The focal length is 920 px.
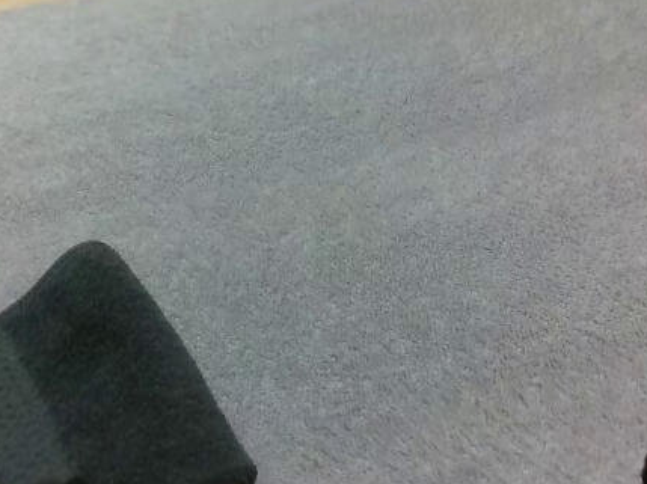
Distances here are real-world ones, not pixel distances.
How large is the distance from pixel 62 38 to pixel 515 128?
295 millimetres

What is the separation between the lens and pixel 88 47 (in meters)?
0.59

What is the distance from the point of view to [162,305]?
428 mm

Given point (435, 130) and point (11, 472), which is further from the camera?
point (435, 130)

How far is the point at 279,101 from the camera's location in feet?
1.75

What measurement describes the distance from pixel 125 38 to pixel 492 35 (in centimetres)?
22.9

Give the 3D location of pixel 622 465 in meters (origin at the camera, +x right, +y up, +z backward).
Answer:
(0.115, -0.086, -0.351)

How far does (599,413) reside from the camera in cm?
36.8

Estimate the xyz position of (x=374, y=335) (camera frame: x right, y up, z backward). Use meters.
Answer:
(0.023, -0.042, -0.406)

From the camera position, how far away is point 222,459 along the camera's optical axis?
31.5 cm

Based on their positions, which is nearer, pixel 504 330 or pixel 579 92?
pixel 504 330

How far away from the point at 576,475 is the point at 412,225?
0.15 meters

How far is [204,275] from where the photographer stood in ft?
1.45

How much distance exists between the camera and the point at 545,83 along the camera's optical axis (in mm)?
527

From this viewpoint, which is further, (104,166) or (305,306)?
(104,166)

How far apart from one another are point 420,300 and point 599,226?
3.85 inches

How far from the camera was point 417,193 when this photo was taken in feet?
1.54

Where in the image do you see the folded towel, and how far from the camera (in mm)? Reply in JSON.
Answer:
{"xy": [36, 409], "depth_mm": 349}
